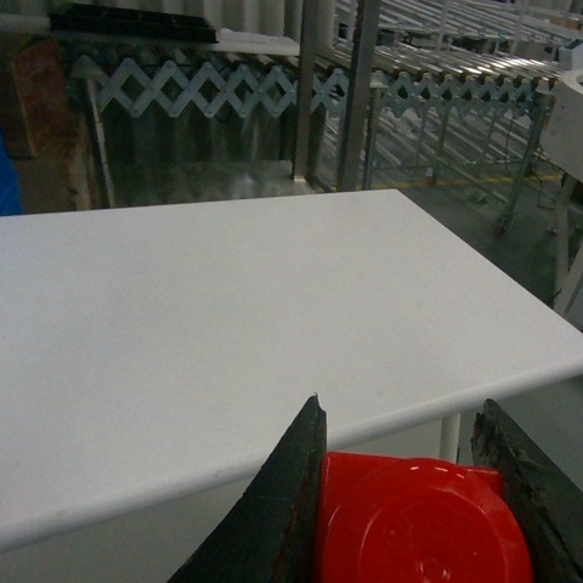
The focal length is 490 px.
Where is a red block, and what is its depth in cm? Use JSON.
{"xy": [426, 524], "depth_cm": 6.5}
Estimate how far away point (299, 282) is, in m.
0.607
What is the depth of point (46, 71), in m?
1.090
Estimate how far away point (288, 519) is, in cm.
6.7
